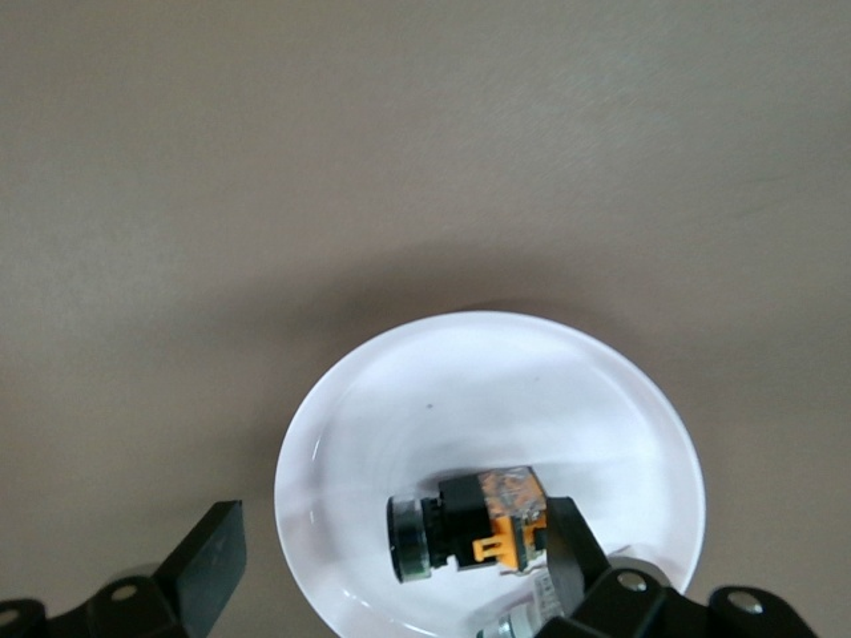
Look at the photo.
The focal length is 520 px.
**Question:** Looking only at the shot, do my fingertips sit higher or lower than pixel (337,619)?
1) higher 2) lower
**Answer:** 1) higher

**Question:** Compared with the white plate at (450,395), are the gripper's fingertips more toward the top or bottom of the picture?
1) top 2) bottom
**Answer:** 2) bottom

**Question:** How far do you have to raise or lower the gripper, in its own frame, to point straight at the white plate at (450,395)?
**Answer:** up 0.7 inches

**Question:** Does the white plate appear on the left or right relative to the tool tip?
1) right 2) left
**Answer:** 1) right

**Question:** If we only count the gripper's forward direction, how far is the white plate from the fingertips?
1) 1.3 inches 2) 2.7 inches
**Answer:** 2) 2.7 inches

